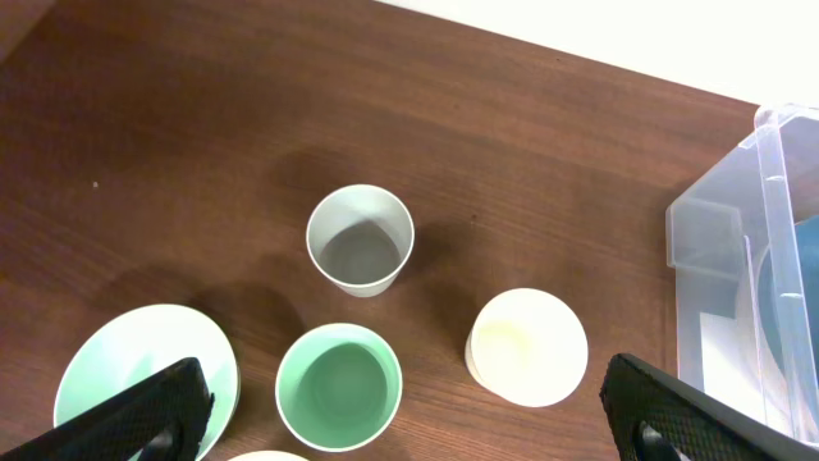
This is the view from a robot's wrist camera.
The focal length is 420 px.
Along the gripper's pointing direction, how far is the fingertip plane from the green cup at column 339, row 384? A rough figure will do. 0.17 m
What planar move lines the claw up with the green cup at column 339, row 384, no forward motion? A rough figure will do. left: 0.06 m, down: 0.18 m
How far ahead of the fingertips is the white cup at column 360, row 226, measured along the gripper's pointing direction? A rough figure will do. 0.26 m
